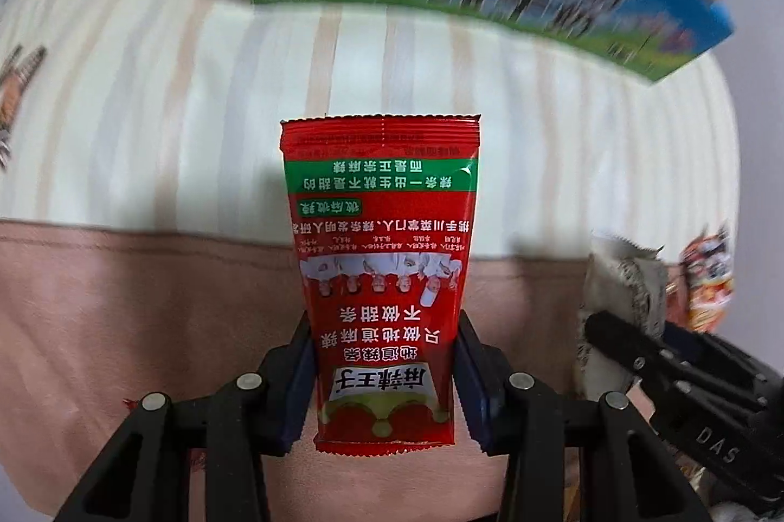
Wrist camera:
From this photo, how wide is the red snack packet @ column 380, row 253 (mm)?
Best guess: 45 mm.
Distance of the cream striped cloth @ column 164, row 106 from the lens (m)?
I'd estimate 0.163 m.
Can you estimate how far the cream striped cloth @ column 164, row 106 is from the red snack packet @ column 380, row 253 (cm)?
It's about 17.6 cm.
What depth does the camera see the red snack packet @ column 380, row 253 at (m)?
It's about 0.087 m away.
